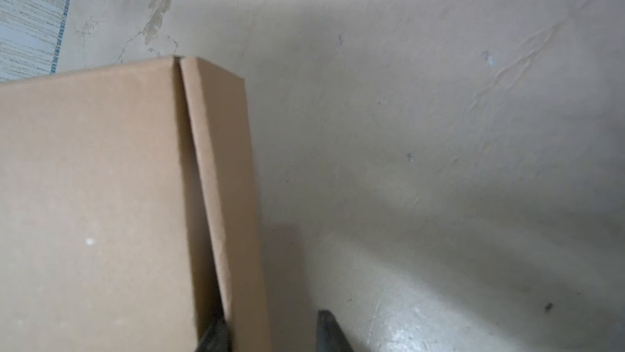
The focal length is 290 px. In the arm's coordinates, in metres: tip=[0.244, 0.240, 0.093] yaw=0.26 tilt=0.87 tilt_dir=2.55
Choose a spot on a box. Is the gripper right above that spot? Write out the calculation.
Box: at (62, 197)
Where the gripper would land: (365, 286)
Gap right in the picture ≈ -0.047 m
Gap up in the picture ≈ 0.040 m
Picture right, in the arm's axes = (cos(yaw), sin(yaw)) = (cos(0.26), sin(0.26)) = (0.966, 0.257)
Picture up, in the arm's axes = (-sin(yaw), cos(yaw)) = (-0.257, 0.966)
Move = gap right × picture right + gap up × picture up = -0.047 × (0.966, 0.257) + 0.040 × (-0.257, 0.966) = (-0.056, 0.027) m
Target = tip + move = (0.244, 0.240) + (-0.056, 0.027) = (0.188, 0.267) m
Distance to move = √((-0.056)² + 0.027²) = 0.062 m
Lined up (within 0.02 m)? 0.062 ≥ 0.02, so no
